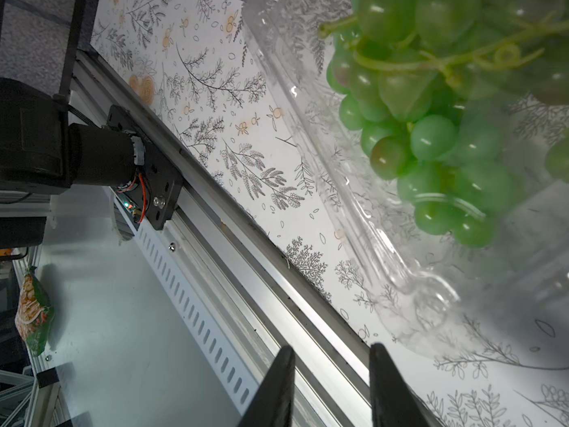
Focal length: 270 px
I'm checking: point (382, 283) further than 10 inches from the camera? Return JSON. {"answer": false}
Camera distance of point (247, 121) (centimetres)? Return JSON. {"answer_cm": 25.0}
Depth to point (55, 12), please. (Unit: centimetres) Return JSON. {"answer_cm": 50.2}
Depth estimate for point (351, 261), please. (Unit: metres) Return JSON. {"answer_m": 0.184}
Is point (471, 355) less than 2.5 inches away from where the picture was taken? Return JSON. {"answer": false}
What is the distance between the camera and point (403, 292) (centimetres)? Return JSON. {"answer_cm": 16.0}
